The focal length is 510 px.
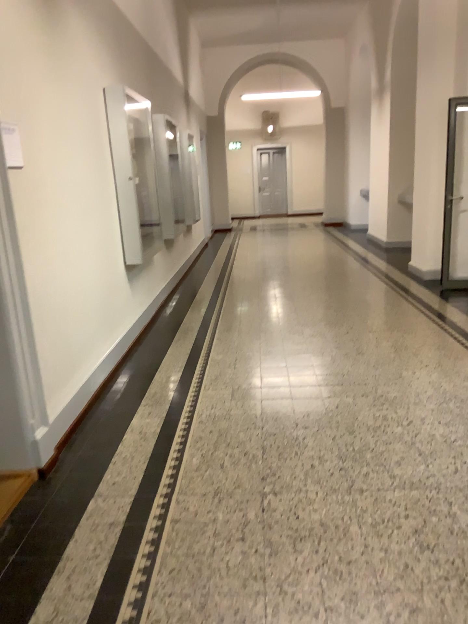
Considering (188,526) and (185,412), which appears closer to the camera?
(188,526)

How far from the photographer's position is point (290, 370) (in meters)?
3.87

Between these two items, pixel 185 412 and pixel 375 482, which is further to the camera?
pixel 185 412

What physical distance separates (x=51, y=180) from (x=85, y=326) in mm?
1021

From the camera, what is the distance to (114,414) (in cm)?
331

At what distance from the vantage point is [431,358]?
3.92 meters

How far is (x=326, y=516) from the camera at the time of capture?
2.20 metres

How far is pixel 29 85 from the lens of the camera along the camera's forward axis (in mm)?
2766

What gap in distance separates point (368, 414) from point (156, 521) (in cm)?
146

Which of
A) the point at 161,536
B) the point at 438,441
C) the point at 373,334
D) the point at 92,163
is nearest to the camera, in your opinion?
the point at 161,536

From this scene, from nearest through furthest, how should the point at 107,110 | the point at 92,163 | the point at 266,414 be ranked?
the point at 266,414 < the point at 92,163 < the point at 107,110

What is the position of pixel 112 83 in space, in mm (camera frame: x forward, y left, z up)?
(4293, 1024, 1895)

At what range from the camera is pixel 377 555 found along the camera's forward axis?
6.46 feet

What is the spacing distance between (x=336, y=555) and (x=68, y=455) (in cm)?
156

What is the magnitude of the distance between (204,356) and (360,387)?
139cm

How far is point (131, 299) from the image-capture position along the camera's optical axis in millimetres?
4648

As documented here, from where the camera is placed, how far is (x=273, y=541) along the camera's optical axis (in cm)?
208

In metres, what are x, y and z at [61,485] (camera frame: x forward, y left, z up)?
(2.55, 0.86, -0.87)

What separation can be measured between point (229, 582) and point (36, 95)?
263 cm

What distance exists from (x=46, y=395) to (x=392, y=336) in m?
2.94

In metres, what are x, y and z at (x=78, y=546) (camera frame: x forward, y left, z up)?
(2.10, 0.64, -0.96)

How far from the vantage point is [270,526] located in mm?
2166
